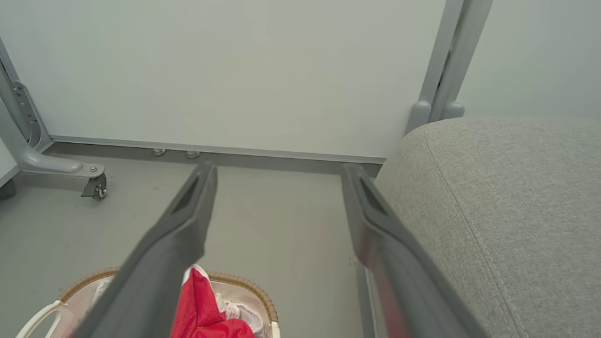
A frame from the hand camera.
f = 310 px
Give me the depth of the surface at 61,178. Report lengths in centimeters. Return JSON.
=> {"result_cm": 76.9}
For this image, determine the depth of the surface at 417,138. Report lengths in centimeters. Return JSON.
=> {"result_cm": 43.6}
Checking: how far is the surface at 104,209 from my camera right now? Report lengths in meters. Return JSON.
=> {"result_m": 0.735}
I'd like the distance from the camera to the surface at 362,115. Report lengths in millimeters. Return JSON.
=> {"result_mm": 738}
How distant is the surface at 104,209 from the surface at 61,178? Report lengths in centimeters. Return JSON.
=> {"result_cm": 17.1}
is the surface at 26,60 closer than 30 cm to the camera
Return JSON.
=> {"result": false}
